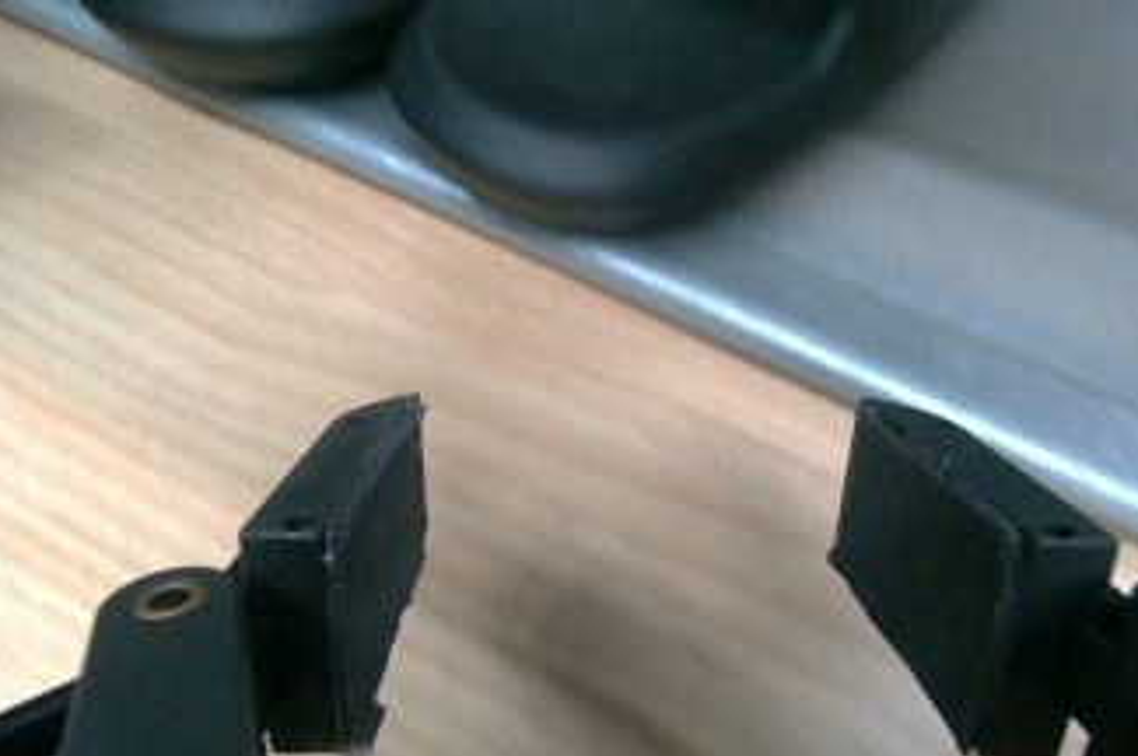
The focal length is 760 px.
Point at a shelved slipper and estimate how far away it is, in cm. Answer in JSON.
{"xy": [246, 43], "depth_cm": 16.1}
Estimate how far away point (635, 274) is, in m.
0.168
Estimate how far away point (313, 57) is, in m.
0.165
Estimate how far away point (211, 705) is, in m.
0.053
